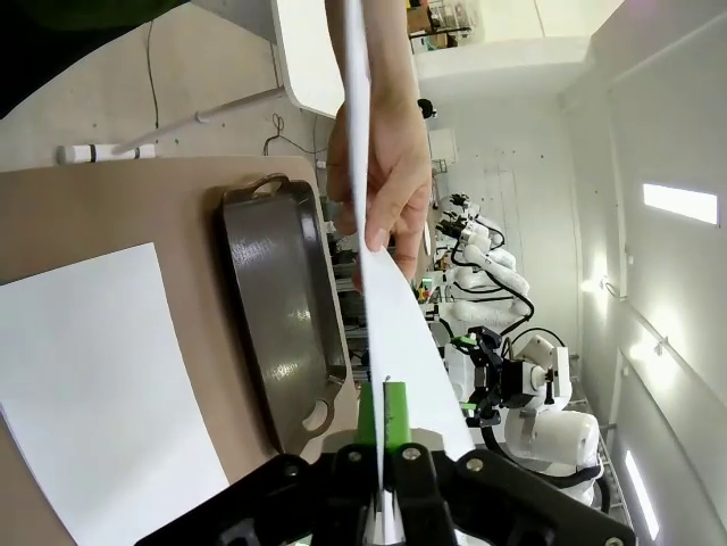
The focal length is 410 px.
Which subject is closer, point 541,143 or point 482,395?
point 482,395

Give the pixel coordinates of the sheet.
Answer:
(386, 308)

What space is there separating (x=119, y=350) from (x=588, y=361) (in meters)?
5.44

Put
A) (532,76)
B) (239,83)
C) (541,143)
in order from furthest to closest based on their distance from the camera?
1. (541,143)
2. (532,76)
3. (239,83)

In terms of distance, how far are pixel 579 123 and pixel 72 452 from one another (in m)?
4.70

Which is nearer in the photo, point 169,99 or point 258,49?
point 169,99

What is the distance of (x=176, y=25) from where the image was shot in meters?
1.57

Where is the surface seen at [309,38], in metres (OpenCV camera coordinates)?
(-0.124, -0.564, 0.855)

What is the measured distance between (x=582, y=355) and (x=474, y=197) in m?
2.60

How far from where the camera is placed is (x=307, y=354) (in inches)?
26.92

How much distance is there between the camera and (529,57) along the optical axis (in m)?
3.12

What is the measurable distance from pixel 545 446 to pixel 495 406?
131 millimetres

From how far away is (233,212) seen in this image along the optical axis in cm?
51.1

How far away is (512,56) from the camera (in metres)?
3.15

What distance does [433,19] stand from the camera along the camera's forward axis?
11.017 ft

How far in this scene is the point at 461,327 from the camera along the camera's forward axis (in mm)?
2257

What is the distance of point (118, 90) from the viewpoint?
4.169 feet

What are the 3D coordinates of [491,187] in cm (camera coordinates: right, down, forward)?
(148.5, -103.0, 448.6)
